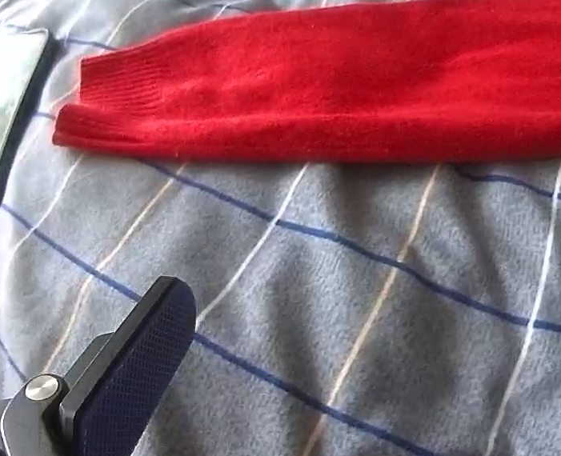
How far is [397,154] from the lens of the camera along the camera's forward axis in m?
0.176

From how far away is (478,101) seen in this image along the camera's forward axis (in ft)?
0.597

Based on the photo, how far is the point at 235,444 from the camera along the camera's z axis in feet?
0.445

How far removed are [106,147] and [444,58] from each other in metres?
0.158

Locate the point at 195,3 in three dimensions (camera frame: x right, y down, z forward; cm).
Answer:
(-5.3, -12.3, 25.8)

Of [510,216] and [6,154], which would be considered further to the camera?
[6,154]

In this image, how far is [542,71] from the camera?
185mm

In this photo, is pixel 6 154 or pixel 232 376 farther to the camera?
pixel 6 154

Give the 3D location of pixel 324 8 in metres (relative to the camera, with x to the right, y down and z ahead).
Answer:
(0.019, -0.108, 0.226)

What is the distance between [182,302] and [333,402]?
58mm

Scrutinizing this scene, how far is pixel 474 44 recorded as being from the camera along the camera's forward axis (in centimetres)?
20.5

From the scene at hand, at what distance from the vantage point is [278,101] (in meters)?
0.201

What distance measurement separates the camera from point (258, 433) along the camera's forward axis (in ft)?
0.446

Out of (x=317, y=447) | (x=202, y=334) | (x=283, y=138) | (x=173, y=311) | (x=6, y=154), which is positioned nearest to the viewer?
(x=173, y=311)

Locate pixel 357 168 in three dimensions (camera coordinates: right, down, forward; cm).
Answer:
(2.8, -2.2, 18.1)

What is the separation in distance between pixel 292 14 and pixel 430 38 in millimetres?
69

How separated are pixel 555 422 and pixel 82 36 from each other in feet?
0.960

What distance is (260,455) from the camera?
13.3 cm

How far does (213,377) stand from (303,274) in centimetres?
4.4

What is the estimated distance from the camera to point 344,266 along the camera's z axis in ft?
0.518

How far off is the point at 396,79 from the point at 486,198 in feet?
0.231

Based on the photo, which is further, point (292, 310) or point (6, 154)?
point (6, 154)

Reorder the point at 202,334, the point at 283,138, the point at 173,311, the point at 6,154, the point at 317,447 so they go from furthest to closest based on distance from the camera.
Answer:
the point at 6,154 > the point at 283,138 > the point at 202,334 > the point at 317,447 > the point at 173,311
